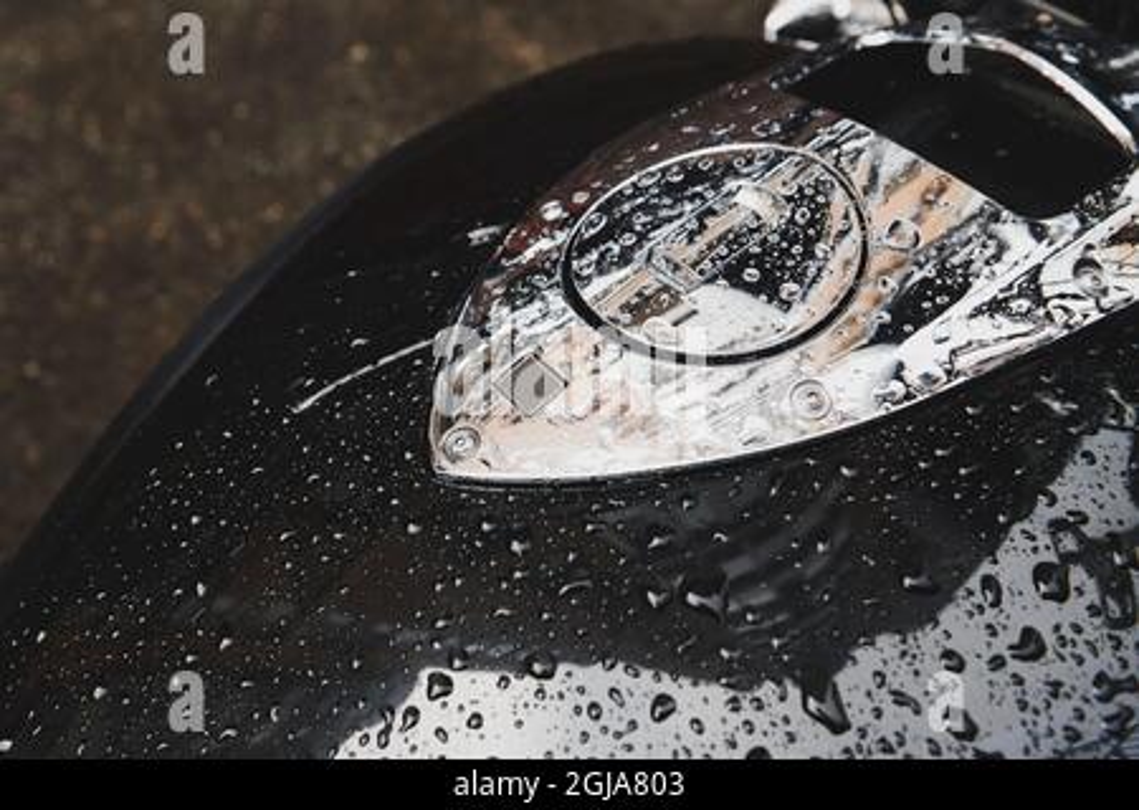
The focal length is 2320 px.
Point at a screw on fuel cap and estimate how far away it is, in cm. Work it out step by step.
Position in the image: (720, 254)
Edges: (565, 282), (864, 226)
Size in pixels = √((864 - 565)² + (282 - 226)²) = 304 px
Actual size ≈ 7.4 cm
Depth = focal length · actual size / size in pixels = 2320 · 7.4 / 304 = 56.5 cm
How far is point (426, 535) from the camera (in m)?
0.537
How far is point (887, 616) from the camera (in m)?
0.512
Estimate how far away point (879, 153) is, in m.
0.577
